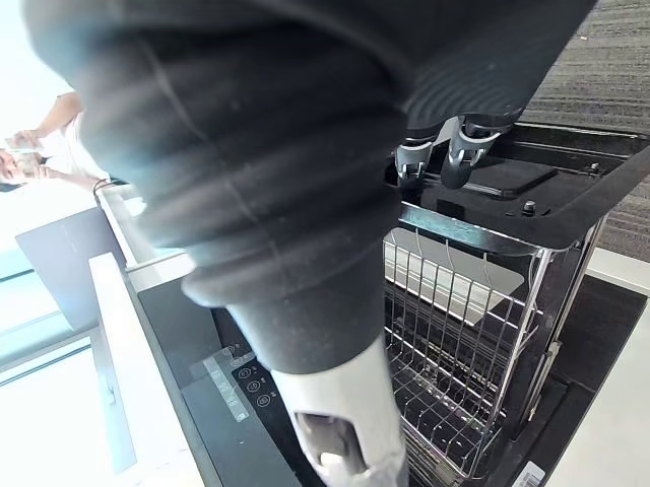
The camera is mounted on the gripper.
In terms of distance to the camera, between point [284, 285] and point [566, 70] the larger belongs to point [566, 70].
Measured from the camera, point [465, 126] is 13.4 cm away.
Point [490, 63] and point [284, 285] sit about 6.3 cm from each other.
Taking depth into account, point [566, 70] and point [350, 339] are 77.4 cm apart.
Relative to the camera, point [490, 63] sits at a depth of 6.4 cm.
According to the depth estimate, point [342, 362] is 7.3 cm from the camera.
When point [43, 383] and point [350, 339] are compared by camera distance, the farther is point [43, 383].
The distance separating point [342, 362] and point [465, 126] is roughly 11.8 cm.
